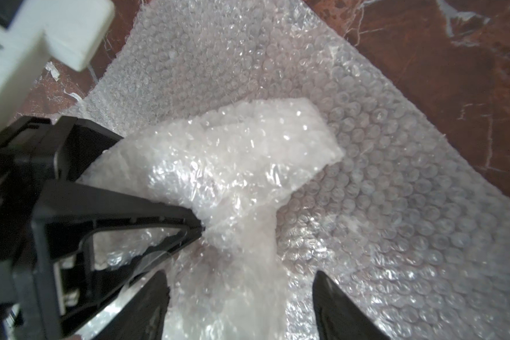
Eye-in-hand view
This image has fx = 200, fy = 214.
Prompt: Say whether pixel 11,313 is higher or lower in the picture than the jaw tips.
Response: In the picture, pixel 11,313 appears lower than the jaw tips.

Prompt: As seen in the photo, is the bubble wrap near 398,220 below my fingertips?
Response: No.

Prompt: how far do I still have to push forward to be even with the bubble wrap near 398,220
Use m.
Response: It's 0.05 meters.

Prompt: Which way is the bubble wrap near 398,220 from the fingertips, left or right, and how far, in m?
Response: Something like 0.12 meters to the right.

